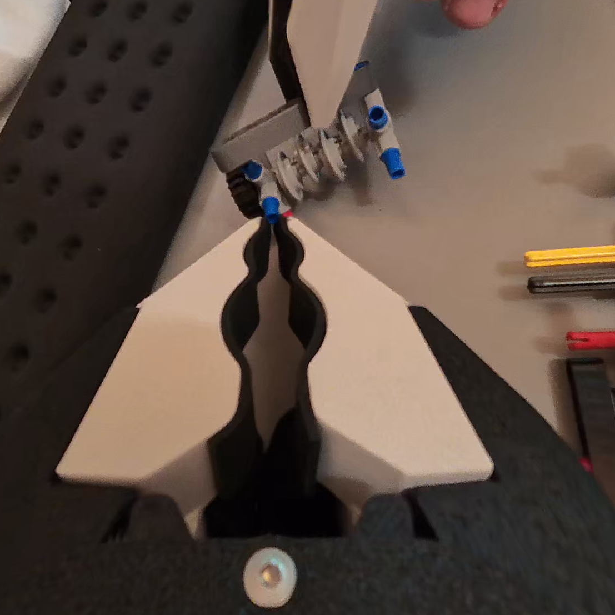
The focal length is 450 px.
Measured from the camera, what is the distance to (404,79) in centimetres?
16.6

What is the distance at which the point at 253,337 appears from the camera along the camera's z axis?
0.156 metres

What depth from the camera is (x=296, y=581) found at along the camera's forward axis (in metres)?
0.053

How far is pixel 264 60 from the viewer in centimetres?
18.4

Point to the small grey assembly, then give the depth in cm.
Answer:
(313, 148), 13.8 cm

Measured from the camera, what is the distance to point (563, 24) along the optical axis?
157 millimetres

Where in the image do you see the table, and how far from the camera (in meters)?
(466, 197), 0.151 meters

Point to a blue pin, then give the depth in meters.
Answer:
(270,208), 0.139 meters

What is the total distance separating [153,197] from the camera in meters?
0.160

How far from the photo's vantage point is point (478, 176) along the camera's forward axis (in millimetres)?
152

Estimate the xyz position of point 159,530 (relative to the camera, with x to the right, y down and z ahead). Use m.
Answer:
(-0.019, 0.028, 0.059)

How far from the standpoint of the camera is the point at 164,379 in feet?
0.258

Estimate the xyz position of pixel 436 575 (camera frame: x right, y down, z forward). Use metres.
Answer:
(0.014, 0.029, 0.054)
